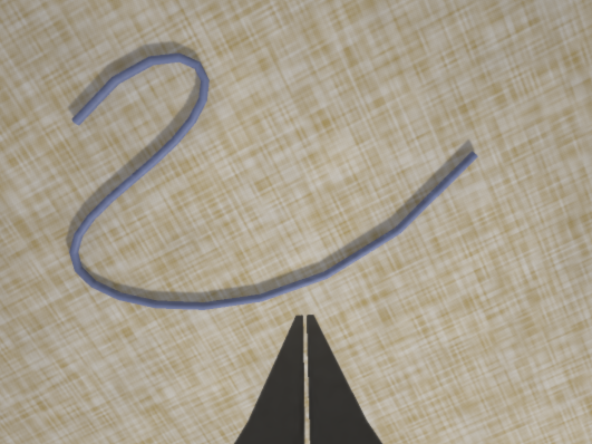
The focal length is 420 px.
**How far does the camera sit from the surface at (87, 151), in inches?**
8.9 in

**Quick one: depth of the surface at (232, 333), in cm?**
25.1 cm

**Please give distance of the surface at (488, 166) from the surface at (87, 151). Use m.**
0.216 m

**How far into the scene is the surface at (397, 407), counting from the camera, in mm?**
262 mm

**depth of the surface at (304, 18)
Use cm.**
20.9 cm

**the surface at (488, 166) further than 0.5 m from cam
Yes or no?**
no

